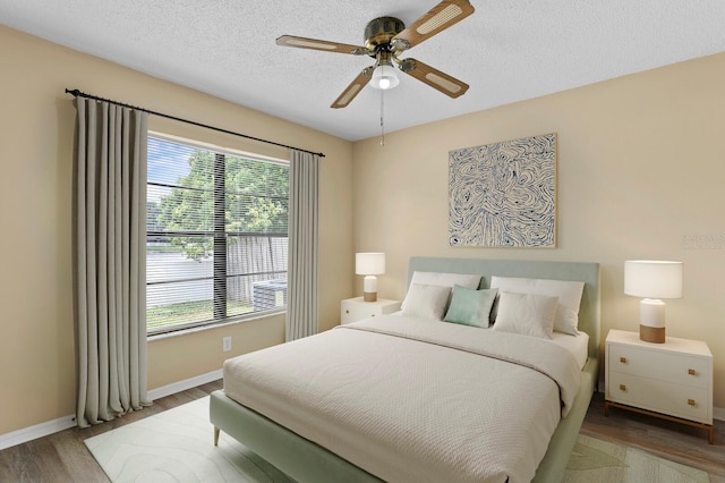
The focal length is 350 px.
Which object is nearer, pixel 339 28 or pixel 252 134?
pixel 339 28

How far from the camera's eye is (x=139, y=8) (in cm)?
205

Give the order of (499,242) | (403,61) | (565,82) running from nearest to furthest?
1. (403,61)
2. (565,82)
3. (499,242)

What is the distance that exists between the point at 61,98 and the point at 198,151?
1.02 meters

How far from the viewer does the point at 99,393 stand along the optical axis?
252cm

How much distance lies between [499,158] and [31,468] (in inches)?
164

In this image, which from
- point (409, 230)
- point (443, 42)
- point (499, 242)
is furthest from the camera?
point (409, 230)

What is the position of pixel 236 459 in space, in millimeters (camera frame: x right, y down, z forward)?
(-764, 1319, 2123)

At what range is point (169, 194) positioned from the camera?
10.1ft

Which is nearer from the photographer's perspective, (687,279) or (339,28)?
(339,28)

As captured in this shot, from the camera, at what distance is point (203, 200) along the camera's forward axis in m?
3.31

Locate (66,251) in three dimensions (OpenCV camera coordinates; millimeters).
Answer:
(-2092, 68, 2479)

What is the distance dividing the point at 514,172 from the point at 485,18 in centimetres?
161

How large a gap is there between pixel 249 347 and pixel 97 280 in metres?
1.59

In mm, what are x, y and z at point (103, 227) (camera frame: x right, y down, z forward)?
(-1861, -102, 2523)

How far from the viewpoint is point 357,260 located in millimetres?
4117

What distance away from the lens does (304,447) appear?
1.68 metres

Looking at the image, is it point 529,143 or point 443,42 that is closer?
point 443,42

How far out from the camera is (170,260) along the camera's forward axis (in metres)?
3.10

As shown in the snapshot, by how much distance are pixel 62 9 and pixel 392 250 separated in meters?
3.48

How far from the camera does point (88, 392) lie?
8.05 ft

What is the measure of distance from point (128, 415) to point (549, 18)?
12.9 feet

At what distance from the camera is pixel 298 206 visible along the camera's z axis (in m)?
3.96
